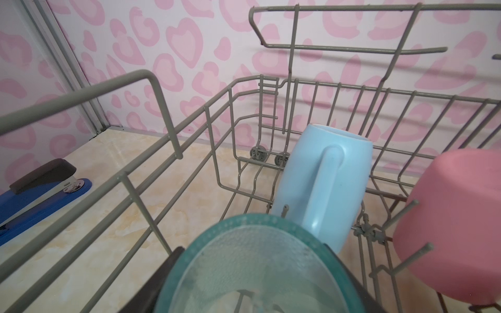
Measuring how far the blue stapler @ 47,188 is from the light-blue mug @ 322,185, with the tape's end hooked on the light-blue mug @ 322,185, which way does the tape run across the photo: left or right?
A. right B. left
B.
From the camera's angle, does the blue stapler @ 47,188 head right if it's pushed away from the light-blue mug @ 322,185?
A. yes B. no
B.
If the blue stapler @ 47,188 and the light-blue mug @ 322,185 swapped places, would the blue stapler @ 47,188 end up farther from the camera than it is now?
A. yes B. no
B.
